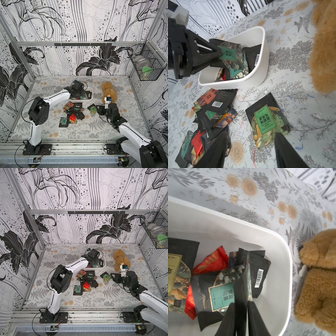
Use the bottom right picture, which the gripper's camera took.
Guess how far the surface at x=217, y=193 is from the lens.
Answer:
The depth is 18.7 centimeters.
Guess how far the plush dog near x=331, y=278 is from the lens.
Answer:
The depth is 23.8 centimeters.
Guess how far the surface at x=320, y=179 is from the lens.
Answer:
The depth is 34.6 centimeters.
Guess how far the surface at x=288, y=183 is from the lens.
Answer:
The depth is 30.7 centimeters.
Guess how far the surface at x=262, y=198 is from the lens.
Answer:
The depth is 24.8 centimeters.
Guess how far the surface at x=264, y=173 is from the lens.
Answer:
The depth is 25.9 centimeters.
